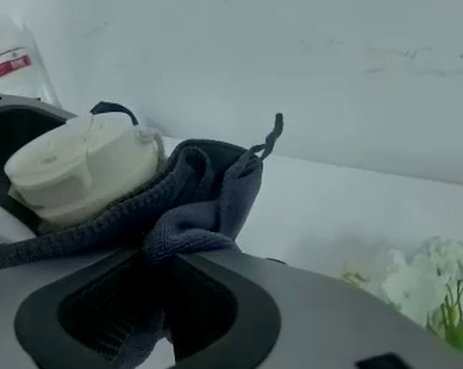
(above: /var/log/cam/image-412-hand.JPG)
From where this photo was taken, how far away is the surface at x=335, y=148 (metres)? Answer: 0.38
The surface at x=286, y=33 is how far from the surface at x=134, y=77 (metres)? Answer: 0.38
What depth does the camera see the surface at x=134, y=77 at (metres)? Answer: 0.45
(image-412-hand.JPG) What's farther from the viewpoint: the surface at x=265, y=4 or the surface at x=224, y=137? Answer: surface at x=224, y=137
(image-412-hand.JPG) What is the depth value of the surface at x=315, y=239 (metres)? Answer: 0.30
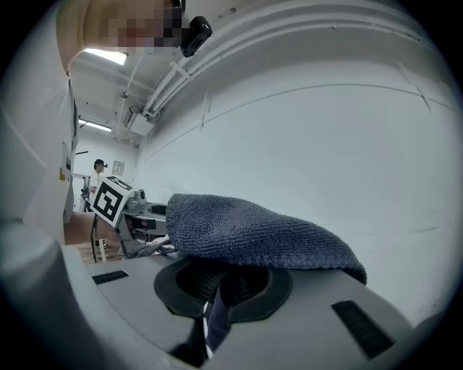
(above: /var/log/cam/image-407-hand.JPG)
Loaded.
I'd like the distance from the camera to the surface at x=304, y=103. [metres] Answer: 0.65
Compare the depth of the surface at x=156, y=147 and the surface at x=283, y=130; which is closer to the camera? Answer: surface at x=283, y=130
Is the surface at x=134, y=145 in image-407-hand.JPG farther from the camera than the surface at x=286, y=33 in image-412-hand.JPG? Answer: Yep
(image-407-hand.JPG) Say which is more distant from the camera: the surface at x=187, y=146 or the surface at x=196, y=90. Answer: surface at x=196, y=90
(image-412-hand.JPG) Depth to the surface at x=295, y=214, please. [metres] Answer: 0.33
